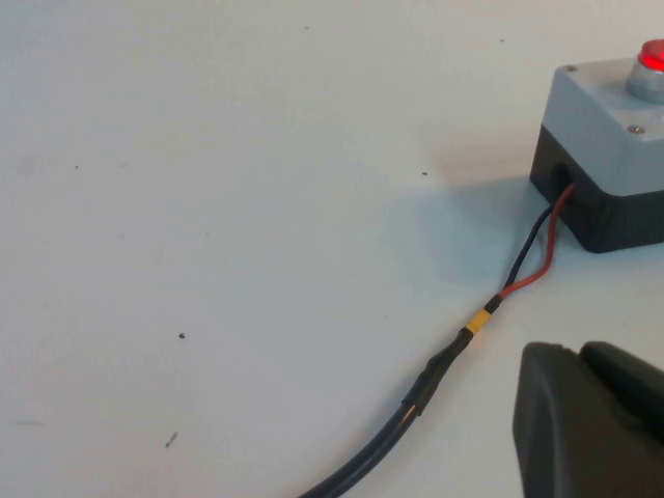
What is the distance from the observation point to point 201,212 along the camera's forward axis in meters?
0.347

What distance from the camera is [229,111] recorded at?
0.420 m

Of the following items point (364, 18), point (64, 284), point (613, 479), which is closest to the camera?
point (613, 479)

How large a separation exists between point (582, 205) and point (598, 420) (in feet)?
0.796

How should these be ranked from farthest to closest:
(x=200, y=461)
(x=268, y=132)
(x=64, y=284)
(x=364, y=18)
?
(x=364, y=18), (x=268, y=132), (x=64, y=284), (x=200, y=461)

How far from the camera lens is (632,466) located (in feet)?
0.248

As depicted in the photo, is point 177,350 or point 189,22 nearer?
point 177,350

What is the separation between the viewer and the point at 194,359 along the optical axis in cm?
27.3

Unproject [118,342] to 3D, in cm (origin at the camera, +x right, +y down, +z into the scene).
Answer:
(-9.2, 3.8, 28.2)

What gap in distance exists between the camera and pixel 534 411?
10.4 centimetres

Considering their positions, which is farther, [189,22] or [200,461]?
[189,22]

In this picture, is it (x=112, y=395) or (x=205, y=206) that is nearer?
(x=112, y=395)

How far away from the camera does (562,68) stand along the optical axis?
306 mm

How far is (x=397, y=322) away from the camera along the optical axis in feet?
0.927

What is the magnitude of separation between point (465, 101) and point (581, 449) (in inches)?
14.60

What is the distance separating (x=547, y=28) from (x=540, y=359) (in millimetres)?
457

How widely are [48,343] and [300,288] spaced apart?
0.116 meters

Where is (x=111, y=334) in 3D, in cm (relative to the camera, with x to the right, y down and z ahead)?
(-9.7, 3.5, 28.6)

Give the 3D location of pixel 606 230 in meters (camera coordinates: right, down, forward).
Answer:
(0.134, -0.013, 0.303)

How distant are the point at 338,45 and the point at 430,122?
128 mm

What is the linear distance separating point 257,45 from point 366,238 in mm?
238

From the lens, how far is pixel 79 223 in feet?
1.130

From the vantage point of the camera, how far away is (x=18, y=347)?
0.930ft
